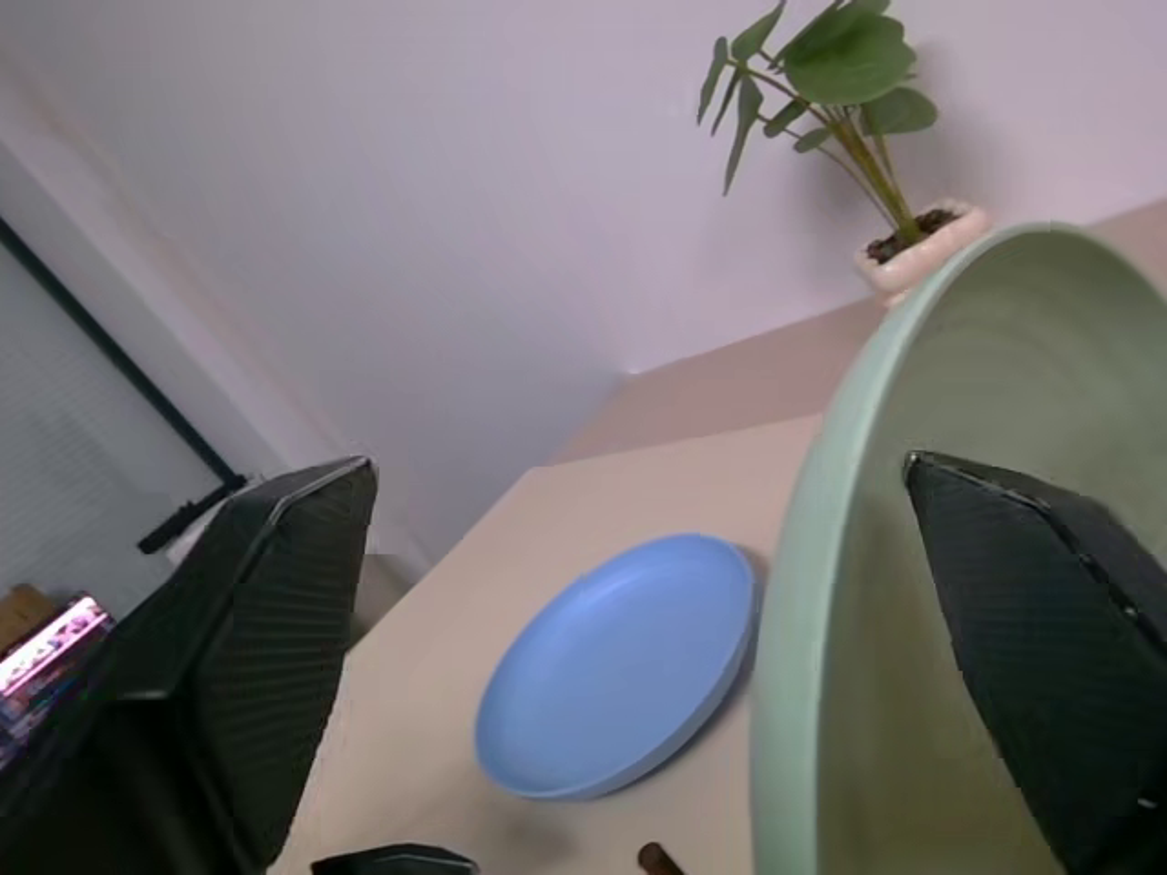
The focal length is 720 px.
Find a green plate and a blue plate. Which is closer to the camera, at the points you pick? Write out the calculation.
Green plate: at (1023, 363), depth ≈ 14.5 cm
Blue plate: at (589, 693), depth ≈ 42.9 cm
Compare the depths: 14.5 < 42.9
Answer: green plate
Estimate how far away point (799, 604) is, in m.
0.085
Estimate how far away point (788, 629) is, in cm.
8.4
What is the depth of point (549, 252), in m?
0.905
